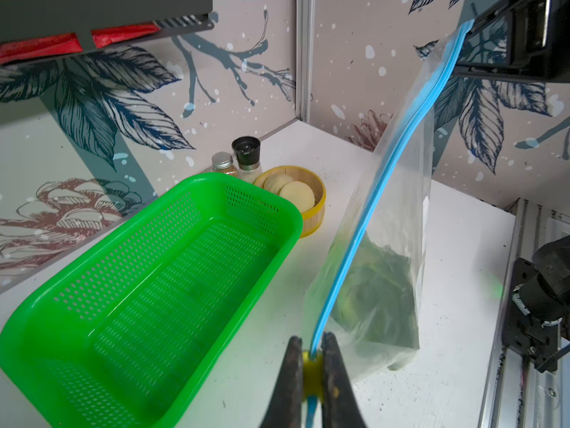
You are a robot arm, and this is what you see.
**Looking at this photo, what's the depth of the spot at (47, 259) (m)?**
around 0.538 metres

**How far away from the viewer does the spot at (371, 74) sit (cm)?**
around 68.5 centimetres

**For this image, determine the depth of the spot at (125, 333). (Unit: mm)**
around 408 millimetres

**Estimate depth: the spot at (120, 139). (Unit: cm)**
around 55.3 centimetres

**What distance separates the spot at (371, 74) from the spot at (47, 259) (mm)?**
around 892 millimetres

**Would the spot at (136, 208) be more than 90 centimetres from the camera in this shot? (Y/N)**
N

